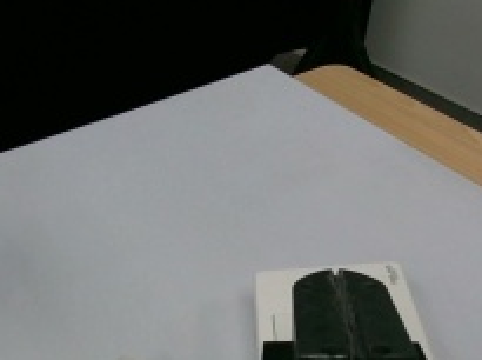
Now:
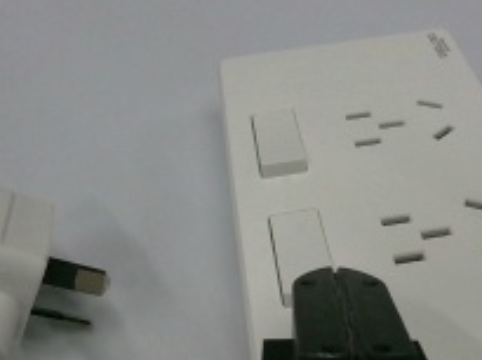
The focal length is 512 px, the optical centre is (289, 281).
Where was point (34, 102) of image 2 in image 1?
[126, 276]
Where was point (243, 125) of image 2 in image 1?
[268, 321]
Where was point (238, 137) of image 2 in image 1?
[264, 329]
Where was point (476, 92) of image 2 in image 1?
[410, 310]
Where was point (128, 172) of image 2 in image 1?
[189, 336]
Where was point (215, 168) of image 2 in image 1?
[246, 337]
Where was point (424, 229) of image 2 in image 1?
out of view
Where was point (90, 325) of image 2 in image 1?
out of view
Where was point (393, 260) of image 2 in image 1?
out of view
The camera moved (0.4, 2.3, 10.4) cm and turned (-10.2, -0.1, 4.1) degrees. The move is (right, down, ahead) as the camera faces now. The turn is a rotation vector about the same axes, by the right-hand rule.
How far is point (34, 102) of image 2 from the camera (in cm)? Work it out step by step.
Match in image 1: (126, 276)
Lens distortion: small
Corrected for the turn = (126, 276) rotated by (10.2, 0.1, -4.1) degrees = (121, 196)
Disparity in y = 196 - 102 = 94 px
Pixels from centre = 196 - 281 = -85 px
Depth = (focal length * move down - pixels from centre * move ahead) / disparity = (512 * 2.3 - (-85) * 10.4) / 94 = (1177.6 - (-884)) / 94 = 2061.6 / 94 = 21.9 cm
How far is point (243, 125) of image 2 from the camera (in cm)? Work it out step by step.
Match in image 1: (268, 321)
Lens distortion: small
Corrected for the turn = (268, 321) rotated by (10.2, 0.1, -4.1) degrees = (269, 231)
Disparity in y = 231 - 125 = 106 px
Pixels from centre = 231 - 281 = -50 px
Depth = (focal length * move down - pixels from centre * move ahead) / disparity = (512 * 2.3 - (-50) * 10.4) / 106 = (1177.6 - (-520)) / 106 = 1697.6 / 106 = 16.0 cm
